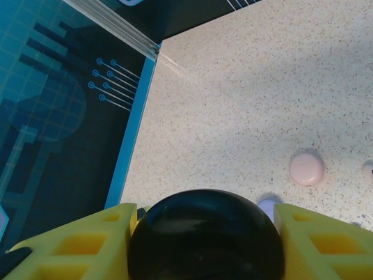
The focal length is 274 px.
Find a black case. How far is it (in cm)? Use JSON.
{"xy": [205, 244], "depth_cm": 7.2}
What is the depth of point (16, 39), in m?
0.598
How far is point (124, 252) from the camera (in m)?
0.074
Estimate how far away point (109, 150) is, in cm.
74.3
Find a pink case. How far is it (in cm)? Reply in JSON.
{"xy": [306, 169], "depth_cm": 39.3}
